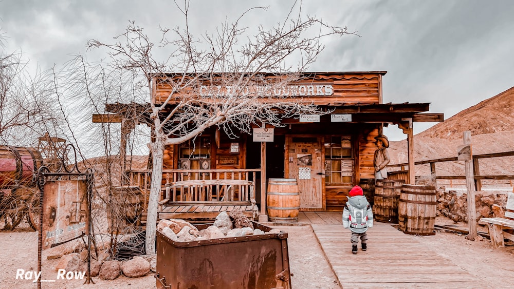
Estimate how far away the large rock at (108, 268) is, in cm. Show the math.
Endpoints: (99, 271), (120, 271)
True size ≈ 29.4 cm
Apparent size = 120 - 99 = 21 px
Focal length ≈ 270 px
Distance from the camera = focal length × true size / apparent size = 270 × 29.4 / 21 = 378.0 cm
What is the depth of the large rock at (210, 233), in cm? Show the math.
Endpoints: (199, 234), (222, 232)
True size ≈ 25.0 cm
Apparent size = √((222 - 199)² + (234 - 232)²) = 23 px
Distance from the camera = focal length × true size / apparent size = 270 × 25.0 / 23 = 293.5 cm
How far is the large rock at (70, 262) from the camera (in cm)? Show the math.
Endpoints: (57, 263), (82, 263)
True size ≈ 36.9 cm
Apparent size = 82 - 57 = 25 px
Distance from the camera = focal length × true size / apparent size = 270 × 36.9 / 25 = 398.5 cm
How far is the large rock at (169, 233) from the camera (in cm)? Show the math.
Endpoints: (162, 229), (177, 240)
True size ≈ 19.2 cm
Apparent size = √((177 - 162)² + (240 - 229)²) = 19 px
Distance from the camera = focal length × true size / apparent size = 270 × 19.2 / 19 = 272.8 cm
